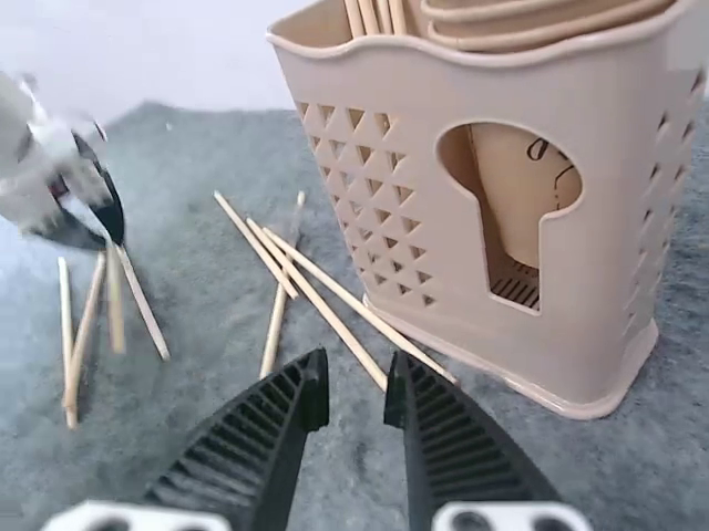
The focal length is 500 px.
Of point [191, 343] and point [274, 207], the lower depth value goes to point [191, 343].
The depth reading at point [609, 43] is 4.6 inches.
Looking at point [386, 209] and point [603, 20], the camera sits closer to point [603, 20].
